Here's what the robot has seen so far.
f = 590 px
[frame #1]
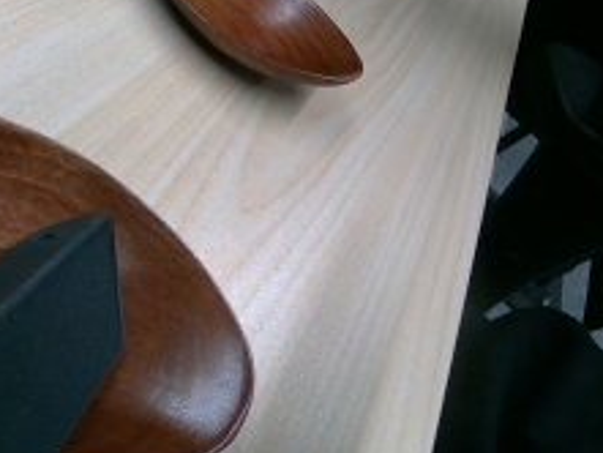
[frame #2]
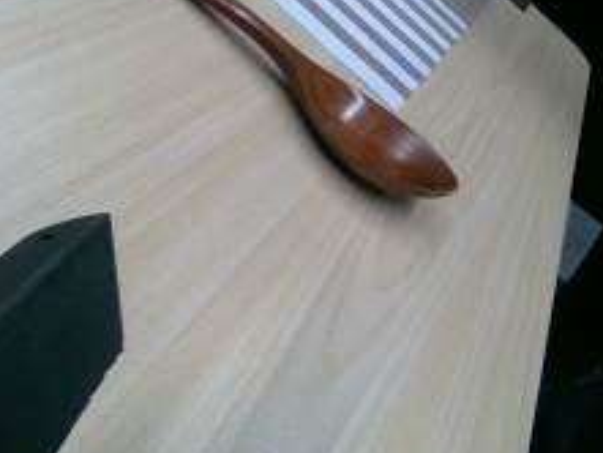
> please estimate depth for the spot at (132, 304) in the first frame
9.3 cm
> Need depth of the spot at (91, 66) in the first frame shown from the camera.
12.9 cm
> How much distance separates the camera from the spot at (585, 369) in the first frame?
25.2 cm
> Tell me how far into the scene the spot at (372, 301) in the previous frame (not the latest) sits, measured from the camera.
14.7 cm
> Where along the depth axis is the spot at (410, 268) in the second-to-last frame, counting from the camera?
16.2 cm
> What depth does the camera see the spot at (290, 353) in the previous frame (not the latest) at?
12.6 cm
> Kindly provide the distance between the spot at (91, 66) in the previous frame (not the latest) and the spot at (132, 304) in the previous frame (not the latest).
6.1 cm
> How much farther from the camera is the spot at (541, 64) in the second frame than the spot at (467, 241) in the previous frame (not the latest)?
22.0 cm
